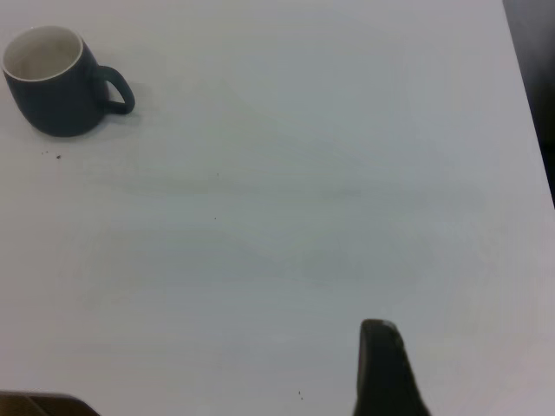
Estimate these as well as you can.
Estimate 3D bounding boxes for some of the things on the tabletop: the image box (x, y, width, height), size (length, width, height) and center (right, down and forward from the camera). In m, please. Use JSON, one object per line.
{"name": "dark gray mug", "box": [3, 26, 131, 111], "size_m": [0.113, 0.080, 0.091], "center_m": [-0.221, -0.135, 0.569]}

